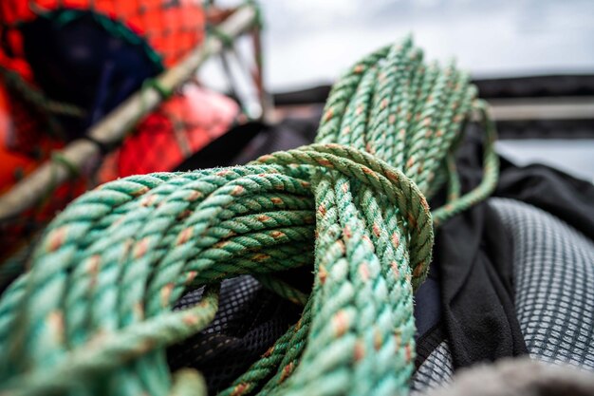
From where the picture was taken, the rope loop near (376, 181) is about 41.9 centimetres away.
